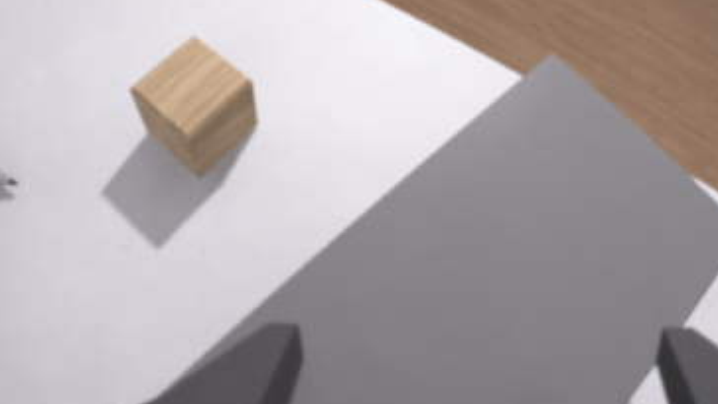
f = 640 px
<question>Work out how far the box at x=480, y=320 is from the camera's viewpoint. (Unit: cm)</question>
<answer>14.9 centimeters</answer>
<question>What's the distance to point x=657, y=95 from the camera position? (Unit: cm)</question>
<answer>128.0 centimeters</answer>
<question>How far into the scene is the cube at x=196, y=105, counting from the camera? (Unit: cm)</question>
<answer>23.7 centimeters</answer>
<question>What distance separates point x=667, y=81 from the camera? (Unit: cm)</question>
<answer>129.9 centimeters</answer>
